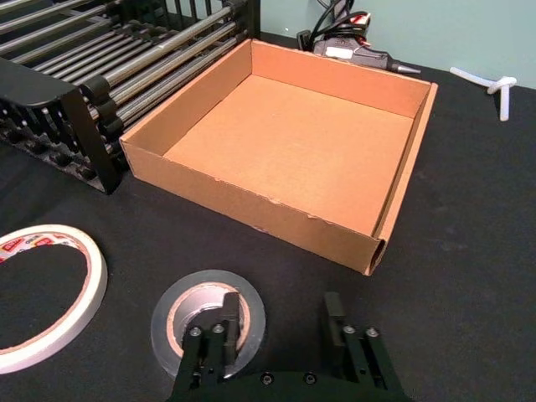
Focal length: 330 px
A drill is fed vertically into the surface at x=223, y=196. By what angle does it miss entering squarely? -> 87 deg
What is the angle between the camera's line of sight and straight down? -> 42 deg
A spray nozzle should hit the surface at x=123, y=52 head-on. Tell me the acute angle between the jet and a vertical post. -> 1 deg
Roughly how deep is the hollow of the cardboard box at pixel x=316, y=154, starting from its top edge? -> 3.7 centimetres
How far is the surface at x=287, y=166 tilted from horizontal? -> 0 deg
